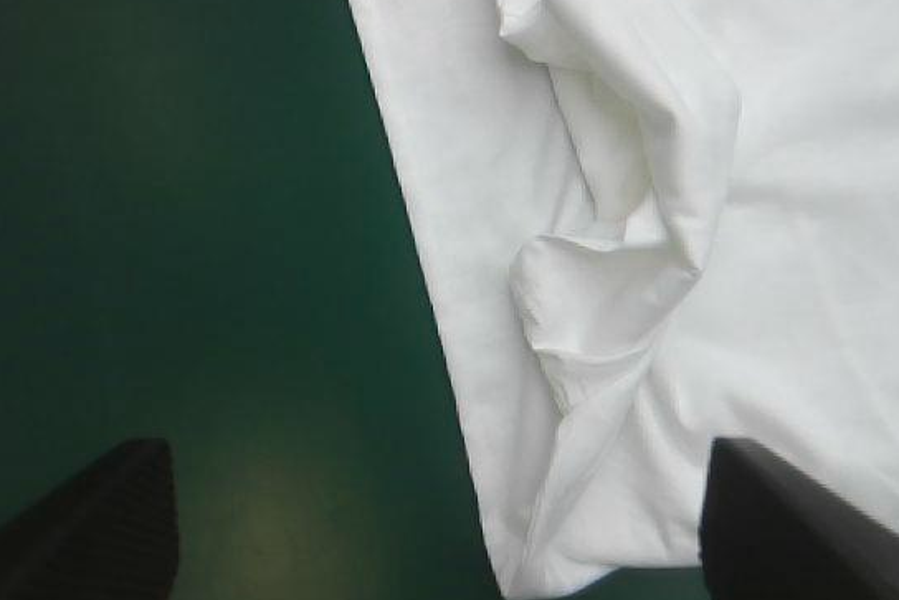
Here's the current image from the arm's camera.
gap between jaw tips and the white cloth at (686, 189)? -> 20.1cm
